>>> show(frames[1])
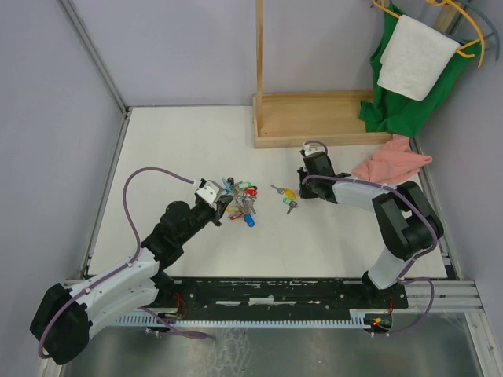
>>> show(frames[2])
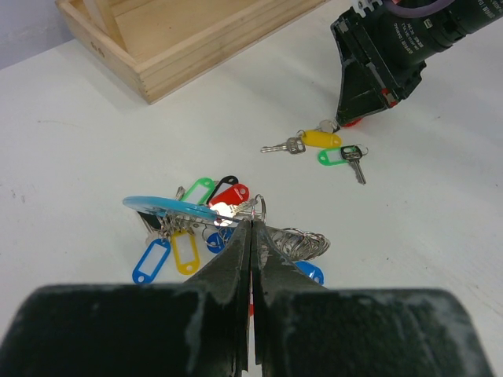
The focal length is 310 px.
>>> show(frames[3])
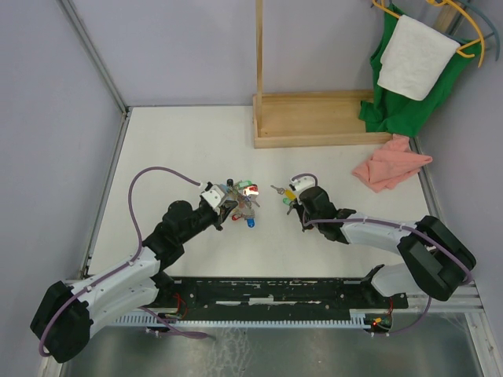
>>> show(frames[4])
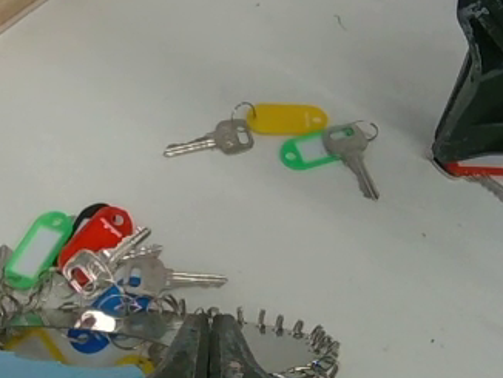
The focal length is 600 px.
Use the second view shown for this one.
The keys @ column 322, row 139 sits 36.9 cm from the camera.
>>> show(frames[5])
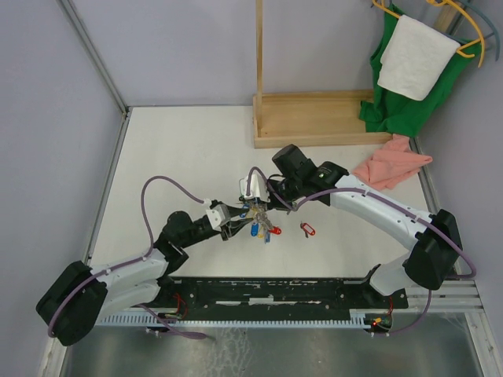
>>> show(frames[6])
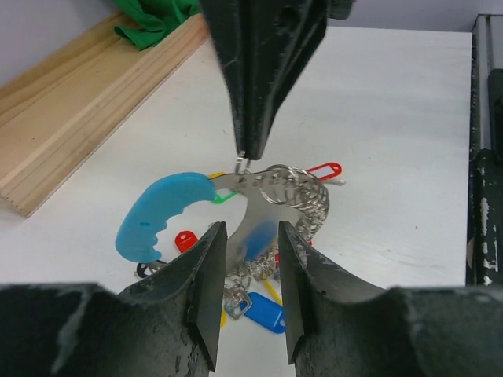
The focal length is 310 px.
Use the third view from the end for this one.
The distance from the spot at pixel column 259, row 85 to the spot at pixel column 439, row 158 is 11.9 cm.
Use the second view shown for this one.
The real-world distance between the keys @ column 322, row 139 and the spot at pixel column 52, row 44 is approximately 46.1 cm.
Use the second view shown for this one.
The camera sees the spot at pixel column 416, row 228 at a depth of 31.0 cm.
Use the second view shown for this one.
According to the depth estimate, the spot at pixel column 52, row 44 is 49.1 cm from the camera.
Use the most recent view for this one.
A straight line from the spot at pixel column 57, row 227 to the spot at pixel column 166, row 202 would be 27.1 cm long.
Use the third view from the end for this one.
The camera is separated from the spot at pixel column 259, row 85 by 38.8 cm.
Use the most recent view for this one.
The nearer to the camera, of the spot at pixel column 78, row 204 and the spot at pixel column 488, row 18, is the spot at pixel column 78, row 204.
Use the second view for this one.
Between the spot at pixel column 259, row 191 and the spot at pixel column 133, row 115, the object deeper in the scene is the spot at pixel column 133, row 115.
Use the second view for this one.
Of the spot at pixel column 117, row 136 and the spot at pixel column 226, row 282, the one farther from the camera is the spot at pixel column 117, row 136.
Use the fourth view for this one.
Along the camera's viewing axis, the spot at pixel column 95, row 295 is 29.3 cm out.
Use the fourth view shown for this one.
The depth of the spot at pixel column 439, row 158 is 34.2 cm.
